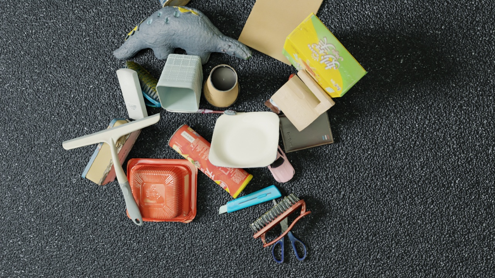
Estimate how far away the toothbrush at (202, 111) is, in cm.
89.3
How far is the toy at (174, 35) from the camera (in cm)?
86.1
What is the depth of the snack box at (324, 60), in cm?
76.2
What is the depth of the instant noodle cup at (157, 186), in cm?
88.8
